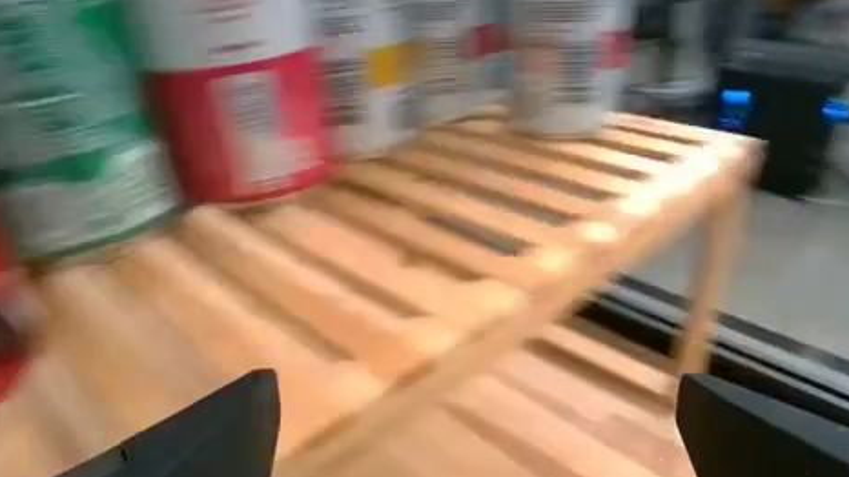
If someone wants the gripper to touch the green can seen at (15, 26), which way, right or left, should they move it in the camera's view?
Answer:
Left.
Which would be the incorrect pick if the instruction was 'take the one on the right in this view', the red can seen at (217, 13) or the green can seen at (15, 26)?
Answer:
The green can.
